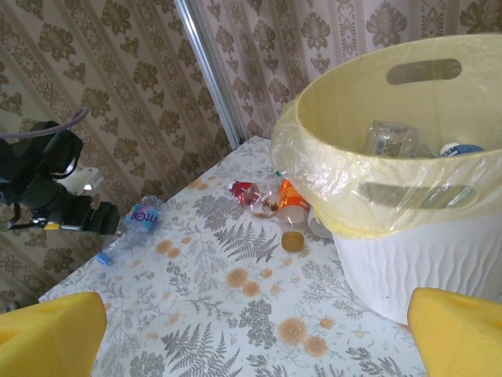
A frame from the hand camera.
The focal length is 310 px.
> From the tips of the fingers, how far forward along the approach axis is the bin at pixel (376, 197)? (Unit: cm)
16.4 centimeters more.
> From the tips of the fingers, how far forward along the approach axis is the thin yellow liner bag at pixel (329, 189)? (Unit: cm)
18.4 centimeters more.
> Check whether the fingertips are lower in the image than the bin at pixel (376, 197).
Yes.
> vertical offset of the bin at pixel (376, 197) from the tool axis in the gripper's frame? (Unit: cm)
You'd move 4.6 centimeters down.
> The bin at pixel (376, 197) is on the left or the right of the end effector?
I'm going with right.
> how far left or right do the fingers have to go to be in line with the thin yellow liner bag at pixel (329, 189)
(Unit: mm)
Something like 70 millimeters to the right.
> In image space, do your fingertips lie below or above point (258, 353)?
The fingertips appear above point (258, 353) in the shot.
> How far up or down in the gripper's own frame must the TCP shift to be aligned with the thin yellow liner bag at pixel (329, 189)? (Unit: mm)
You'd move 48 millimeters down.
